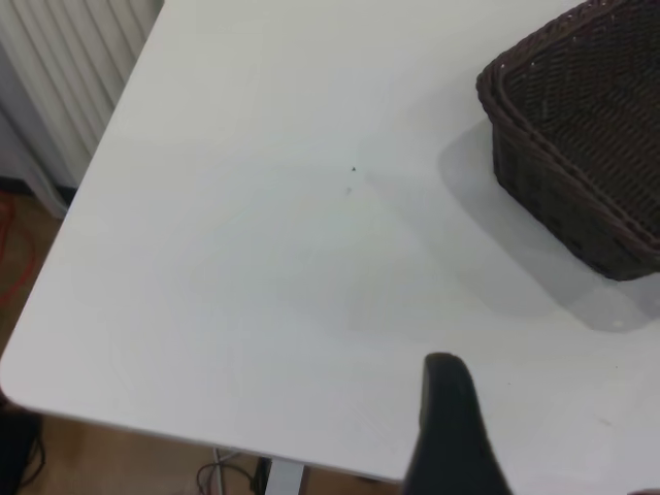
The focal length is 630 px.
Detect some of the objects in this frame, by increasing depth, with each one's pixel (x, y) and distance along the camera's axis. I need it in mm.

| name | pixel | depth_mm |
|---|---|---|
| dark brown wicker basket | [572, 108] | 531 |
| white radiator | [74, 59] | 900 |

